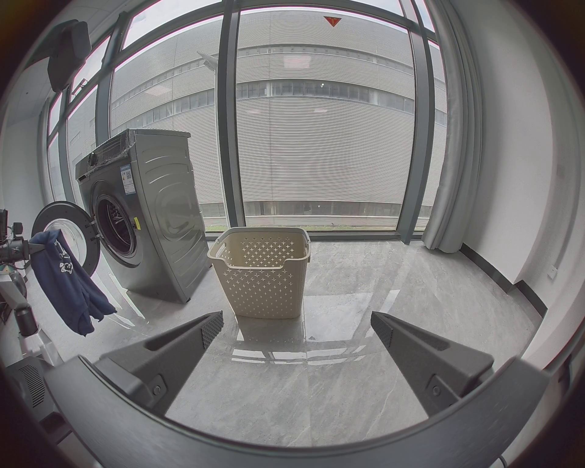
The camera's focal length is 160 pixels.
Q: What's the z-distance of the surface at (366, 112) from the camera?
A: Roughly 94.7 cm
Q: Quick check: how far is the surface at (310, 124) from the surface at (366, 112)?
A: Roughly 44.8 cm
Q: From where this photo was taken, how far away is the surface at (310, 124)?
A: Roughly 100.4 cm
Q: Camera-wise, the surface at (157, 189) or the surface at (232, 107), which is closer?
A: The surface at (157, 189)
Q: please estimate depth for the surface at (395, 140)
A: Roughly 103.1 cm
